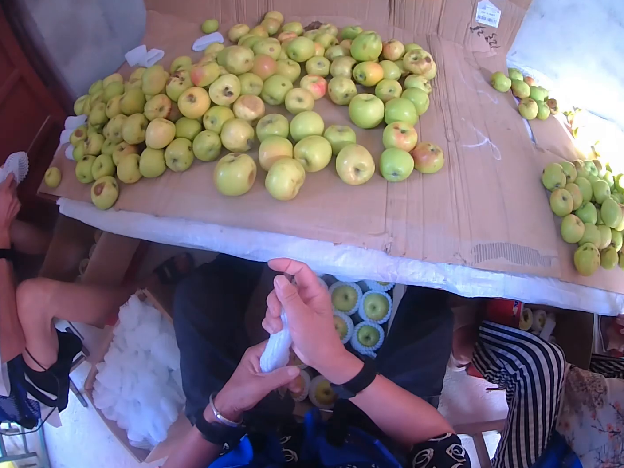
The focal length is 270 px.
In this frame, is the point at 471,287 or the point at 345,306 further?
the point at 345,306

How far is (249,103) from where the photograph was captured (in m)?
0.464

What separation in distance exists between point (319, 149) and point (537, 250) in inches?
18.07

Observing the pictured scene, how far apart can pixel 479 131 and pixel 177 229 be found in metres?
0.667

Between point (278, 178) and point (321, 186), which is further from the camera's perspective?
point (321, 186)

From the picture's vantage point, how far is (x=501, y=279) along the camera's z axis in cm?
39.1

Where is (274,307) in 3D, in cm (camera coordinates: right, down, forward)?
(-4.1, 7.8, 28.1)

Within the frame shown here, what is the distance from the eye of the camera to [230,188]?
414 millimetres

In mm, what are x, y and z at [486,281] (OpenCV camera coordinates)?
(298, 81, 392)

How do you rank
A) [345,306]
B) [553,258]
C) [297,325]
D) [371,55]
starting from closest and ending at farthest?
1. [297,325]
2. [553,258]
3. [371,55]
4. [345,306]

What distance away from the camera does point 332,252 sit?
420 millimetres

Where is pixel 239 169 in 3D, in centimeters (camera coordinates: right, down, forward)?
(-11.4, -10.1, 40.9)

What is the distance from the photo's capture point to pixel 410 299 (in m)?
0.531

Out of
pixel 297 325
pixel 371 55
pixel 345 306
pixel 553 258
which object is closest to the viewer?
pixel 297 325

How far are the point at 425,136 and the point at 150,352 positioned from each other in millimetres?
752

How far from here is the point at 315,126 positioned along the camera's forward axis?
45.2 centimetres

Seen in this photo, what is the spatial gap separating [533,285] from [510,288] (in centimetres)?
6.6

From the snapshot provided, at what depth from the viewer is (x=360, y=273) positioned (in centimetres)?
41.4

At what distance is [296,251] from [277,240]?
0.035 metres

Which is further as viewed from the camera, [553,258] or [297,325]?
[553,258]

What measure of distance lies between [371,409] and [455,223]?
326 mm

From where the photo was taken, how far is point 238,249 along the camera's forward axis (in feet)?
1.405

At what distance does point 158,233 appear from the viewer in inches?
17.18
